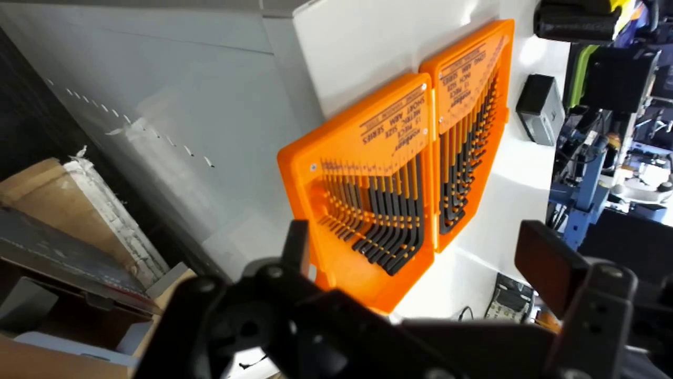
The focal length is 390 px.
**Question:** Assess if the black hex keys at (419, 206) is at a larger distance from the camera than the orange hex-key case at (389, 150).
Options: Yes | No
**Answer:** Yes

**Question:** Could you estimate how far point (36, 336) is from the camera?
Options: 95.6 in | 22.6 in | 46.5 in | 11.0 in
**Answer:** 22.6 in

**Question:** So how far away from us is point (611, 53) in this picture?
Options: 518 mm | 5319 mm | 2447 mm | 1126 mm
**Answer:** 2447 mm

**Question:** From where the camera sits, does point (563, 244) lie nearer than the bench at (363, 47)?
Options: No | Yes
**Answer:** Yes

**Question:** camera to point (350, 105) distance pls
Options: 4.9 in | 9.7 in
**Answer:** 9.7 in

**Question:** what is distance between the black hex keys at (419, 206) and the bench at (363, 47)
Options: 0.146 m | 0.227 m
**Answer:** 0.146 m

